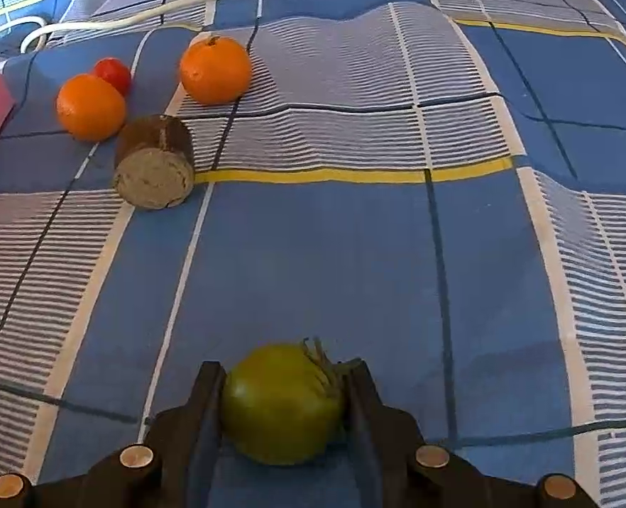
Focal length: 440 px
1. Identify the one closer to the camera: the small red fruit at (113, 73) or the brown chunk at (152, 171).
brown chunk
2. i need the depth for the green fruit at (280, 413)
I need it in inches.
3.7
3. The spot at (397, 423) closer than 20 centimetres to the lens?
Yep.
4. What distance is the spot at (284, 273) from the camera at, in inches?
5.9
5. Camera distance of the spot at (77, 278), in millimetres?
156
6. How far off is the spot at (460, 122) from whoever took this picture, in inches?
7.3
